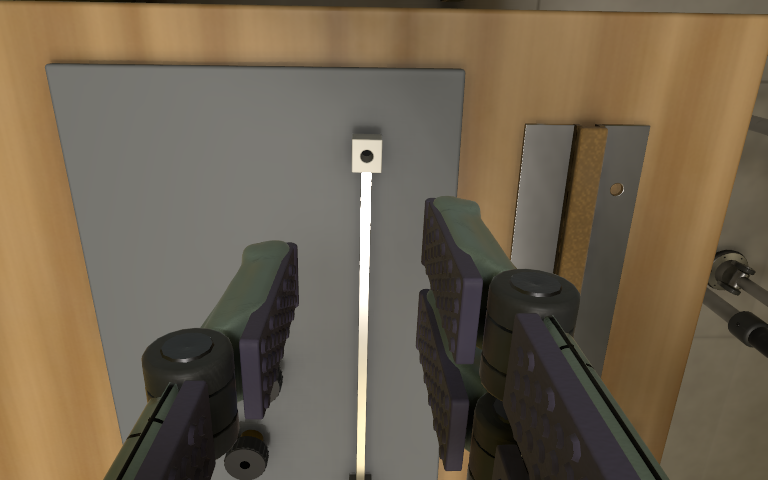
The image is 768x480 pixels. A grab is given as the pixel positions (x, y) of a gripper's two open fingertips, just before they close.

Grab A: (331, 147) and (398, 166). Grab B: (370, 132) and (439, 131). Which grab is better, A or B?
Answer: A

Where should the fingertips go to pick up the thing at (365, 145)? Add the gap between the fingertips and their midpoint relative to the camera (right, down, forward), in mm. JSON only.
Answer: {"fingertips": [[332, 149], [401, 150]], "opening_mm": 38, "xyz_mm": [-9, -50, 299]}

